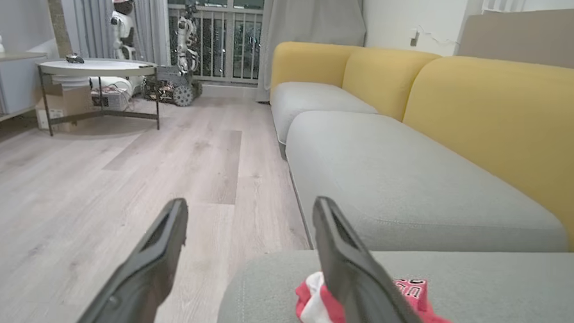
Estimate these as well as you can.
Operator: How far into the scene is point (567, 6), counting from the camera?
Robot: 5.1 feet
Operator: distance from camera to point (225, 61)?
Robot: 12.2 feet
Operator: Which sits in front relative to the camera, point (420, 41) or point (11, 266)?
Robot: point (11, 266)
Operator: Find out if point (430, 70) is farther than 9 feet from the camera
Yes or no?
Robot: no
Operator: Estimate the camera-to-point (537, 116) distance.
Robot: 3.3 feet
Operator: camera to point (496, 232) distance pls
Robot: 2.5 feet
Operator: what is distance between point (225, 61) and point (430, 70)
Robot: 8.7 feet
